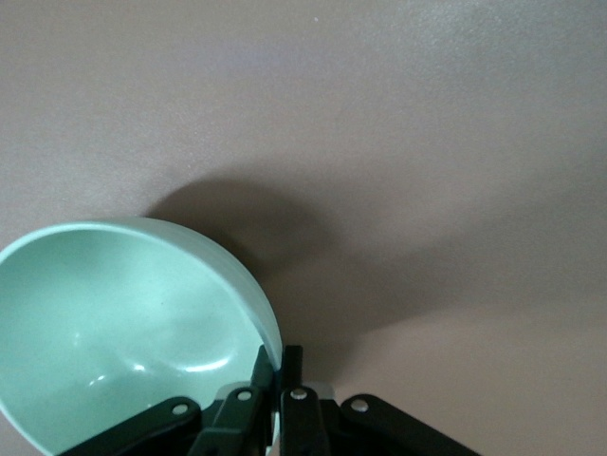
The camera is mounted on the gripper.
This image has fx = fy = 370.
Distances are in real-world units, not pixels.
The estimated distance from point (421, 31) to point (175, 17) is 4.1 in.
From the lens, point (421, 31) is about 5.7 in away.
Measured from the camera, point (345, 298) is 7.3 in away.
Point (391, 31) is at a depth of 5.8 in.
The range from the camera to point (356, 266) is 7.1 in.
